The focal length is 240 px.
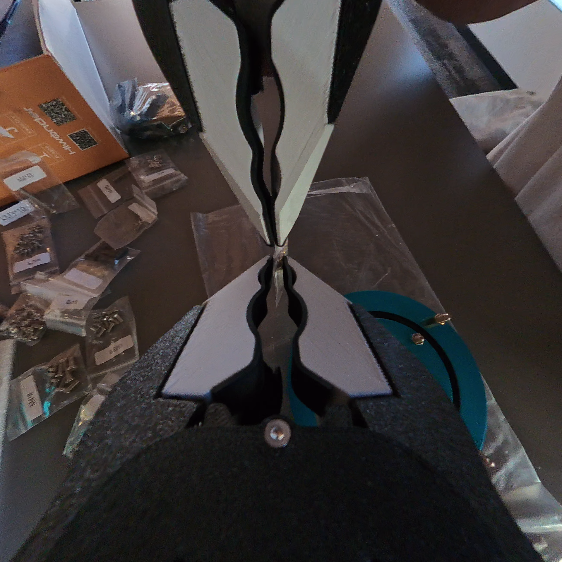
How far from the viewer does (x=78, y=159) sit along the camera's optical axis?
0.23 m

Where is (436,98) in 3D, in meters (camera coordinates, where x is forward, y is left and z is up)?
(0.270, -0.178, 0.209)

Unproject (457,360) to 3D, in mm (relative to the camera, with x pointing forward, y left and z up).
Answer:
(151, -113, -51)

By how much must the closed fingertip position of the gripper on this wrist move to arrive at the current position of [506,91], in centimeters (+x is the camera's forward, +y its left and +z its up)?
(22.2, -35.8, 28.6)

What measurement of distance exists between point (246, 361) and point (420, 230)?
206mm

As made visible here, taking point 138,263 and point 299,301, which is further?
point 138,263

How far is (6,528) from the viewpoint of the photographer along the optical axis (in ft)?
0.48

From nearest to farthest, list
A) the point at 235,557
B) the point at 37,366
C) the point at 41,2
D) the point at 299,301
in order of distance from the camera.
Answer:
the point at 235,557 < the point at 299,301 < the point at 37,366 < the point at 41,2

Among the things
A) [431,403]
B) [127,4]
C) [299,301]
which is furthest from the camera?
[127,4]

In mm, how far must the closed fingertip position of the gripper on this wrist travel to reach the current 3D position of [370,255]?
93

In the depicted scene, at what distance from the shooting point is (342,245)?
8.17 inches

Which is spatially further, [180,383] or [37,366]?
[37,366]

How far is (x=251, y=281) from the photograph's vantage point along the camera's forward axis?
0.11m

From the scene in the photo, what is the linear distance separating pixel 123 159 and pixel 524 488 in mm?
420

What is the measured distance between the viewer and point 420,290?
0.630 feet

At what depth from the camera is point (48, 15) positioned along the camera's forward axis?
20.8 cm

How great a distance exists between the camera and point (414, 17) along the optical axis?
1.63 metres

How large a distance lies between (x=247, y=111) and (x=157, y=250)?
14.8 centimetres

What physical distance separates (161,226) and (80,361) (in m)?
0.13

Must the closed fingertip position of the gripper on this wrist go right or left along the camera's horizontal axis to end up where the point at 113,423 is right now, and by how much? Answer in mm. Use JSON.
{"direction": "left", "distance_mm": 40}

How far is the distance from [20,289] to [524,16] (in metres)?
2.22

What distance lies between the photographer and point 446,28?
5.110ft

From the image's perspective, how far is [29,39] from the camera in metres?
0.25

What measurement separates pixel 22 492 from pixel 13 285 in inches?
6.11

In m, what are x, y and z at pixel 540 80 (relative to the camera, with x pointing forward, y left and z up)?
(1.160, -1.276, 0.989)

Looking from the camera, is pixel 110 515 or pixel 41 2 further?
pixel 41 2

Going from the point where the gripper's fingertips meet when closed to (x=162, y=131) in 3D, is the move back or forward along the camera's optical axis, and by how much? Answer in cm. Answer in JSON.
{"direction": "forward", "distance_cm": 9.0}
